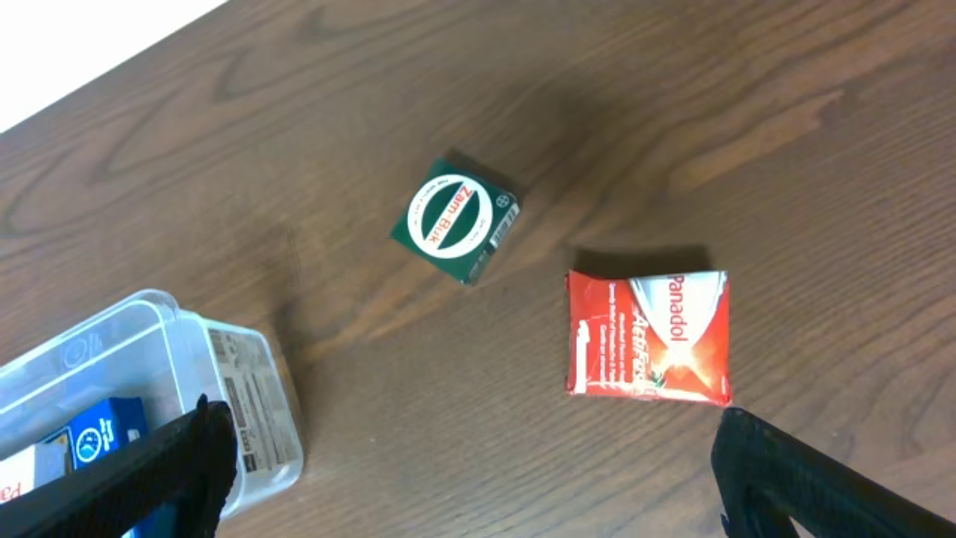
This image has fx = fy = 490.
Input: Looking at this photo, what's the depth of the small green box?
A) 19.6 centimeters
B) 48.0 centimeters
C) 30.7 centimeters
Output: C) 30.7 centimeters
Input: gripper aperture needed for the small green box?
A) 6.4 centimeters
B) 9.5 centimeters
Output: A) 6.4 centimeters
